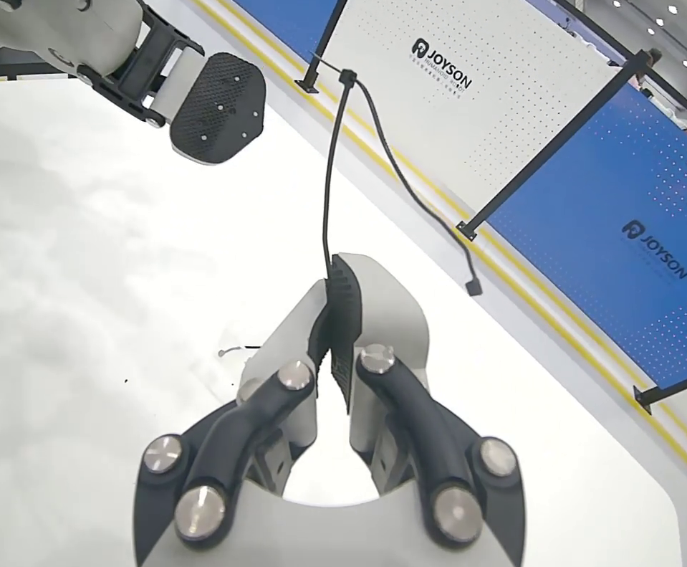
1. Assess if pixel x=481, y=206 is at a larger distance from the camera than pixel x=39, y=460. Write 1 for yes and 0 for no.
1
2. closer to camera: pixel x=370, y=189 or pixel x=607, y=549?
Pixel x=607, y=549.
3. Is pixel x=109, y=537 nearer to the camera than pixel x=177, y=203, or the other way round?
Pixel x=109, y=537.
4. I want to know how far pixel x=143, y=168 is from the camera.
360 millimetres.
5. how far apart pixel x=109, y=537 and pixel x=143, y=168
317 millimetres.
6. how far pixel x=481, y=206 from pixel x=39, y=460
1838 millimetres.
